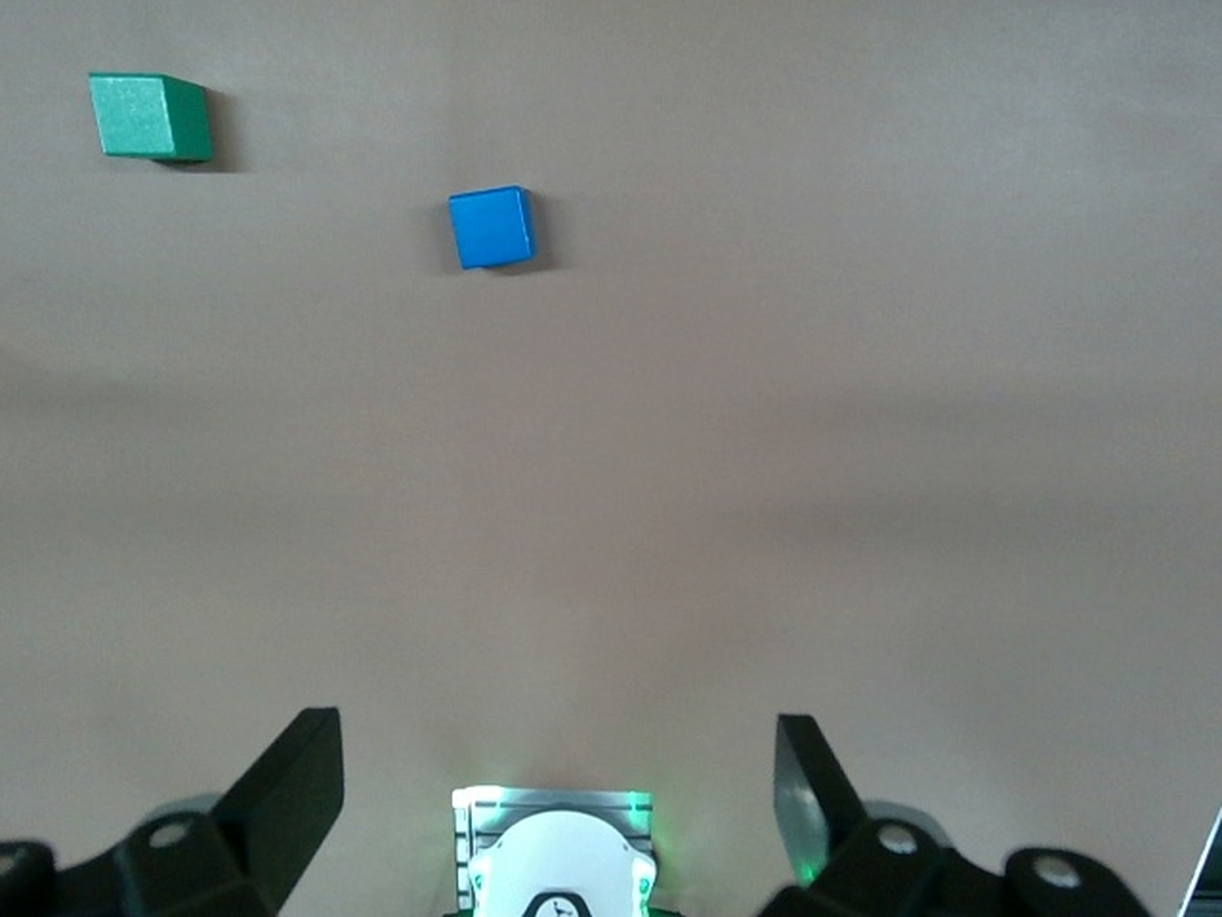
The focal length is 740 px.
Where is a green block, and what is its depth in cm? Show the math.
Location: (149, 115)
Endpoints: (151, 75), (151, 157)
Apparent span = 157 - 75 = 82 px
Real span: about 5.0 cm
Depth = focal length * real span / apparent span = 740 * 5.0 / 82 = 45.1 cm
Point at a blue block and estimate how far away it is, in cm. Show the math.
Location: (493, 234)
Endpoints: (455, 233), (531, 221)
Apparent span = sqrt((531 - 455)^2 + (233 - 221)^2) = 77 px
Real span: about 5.3 cm
Depth = focal length * real span / apparent span = 740 * 5.3 / 77 = 50.9 cm
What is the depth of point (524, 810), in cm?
72.4
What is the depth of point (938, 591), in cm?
64.8
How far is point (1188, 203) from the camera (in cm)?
55.0
